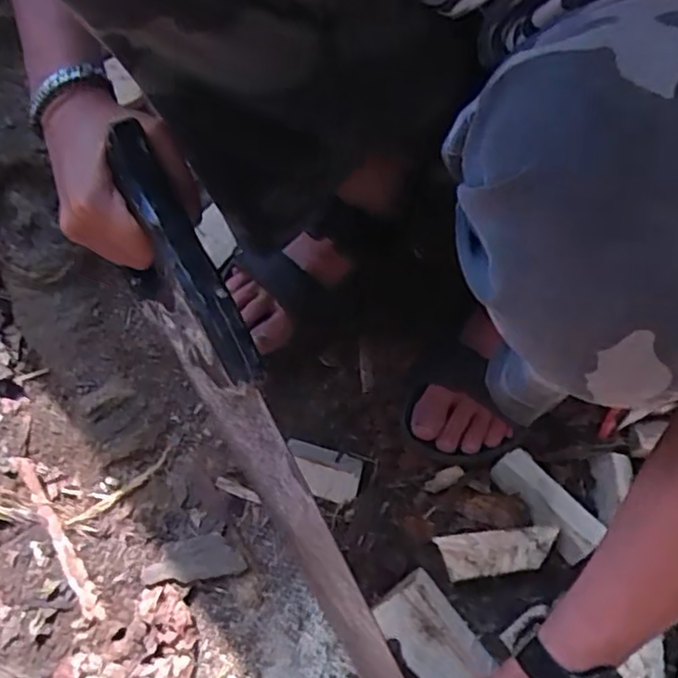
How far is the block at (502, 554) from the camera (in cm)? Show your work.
Edge pixels: (439, 551), (559, 534)
True span ~ 9.8 cm
Span in pixels = sqrt((559 - 439)**2 + (551 - 534)**2) = 121 px
Focal length ~ 670 px
Distance from the camera = focal length * true span / span in pixels = 670 * 9.8 / 121 = 54.3 cm
